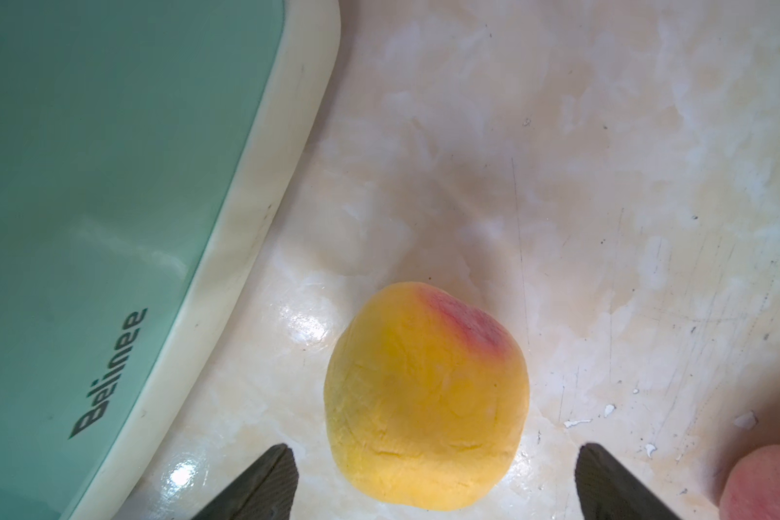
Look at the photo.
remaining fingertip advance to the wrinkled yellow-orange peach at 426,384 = 0.012 m
